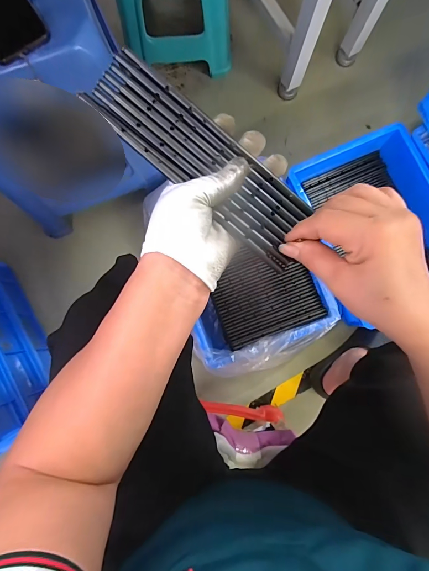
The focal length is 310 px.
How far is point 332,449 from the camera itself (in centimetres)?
42.4

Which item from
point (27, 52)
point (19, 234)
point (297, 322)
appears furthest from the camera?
point (19, 234)

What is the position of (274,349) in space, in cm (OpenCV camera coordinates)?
(12.6, 13.4, 65.7)

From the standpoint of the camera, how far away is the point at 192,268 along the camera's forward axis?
0.24 m

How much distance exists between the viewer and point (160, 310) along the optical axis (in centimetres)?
24.0

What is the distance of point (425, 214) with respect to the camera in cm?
80.2

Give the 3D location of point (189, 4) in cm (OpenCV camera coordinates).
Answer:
(-6.9, -77.4, 86.0)

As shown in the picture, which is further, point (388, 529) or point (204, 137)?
point (388, 529)

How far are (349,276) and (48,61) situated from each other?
46.3cm

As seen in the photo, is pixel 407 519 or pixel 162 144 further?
pixel 407 519

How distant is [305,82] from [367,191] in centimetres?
88.4

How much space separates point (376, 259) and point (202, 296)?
0.13 metres

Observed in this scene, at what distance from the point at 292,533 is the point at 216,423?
0.31 metres

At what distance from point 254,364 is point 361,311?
0.46 meters

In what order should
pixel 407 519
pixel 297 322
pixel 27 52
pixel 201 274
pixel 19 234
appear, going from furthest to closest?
pixel 19 234
pixel 297 322
pixel 27 52
pixel 407 519
pixel 201 274

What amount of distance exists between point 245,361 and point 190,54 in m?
0.77

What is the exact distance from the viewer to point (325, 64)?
92.9 cm

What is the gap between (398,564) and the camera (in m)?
0.20

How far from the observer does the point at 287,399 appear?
0.76 m

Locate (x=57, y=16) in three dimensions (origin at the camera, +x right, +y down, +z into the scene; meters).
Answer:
(-0.201, -0.344, 0.401)

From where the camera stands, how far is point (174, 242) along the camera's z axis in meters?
0.24

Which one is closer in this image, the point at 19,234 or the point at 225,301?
the point at 225,301

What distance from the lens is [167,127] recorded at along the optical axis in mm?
264
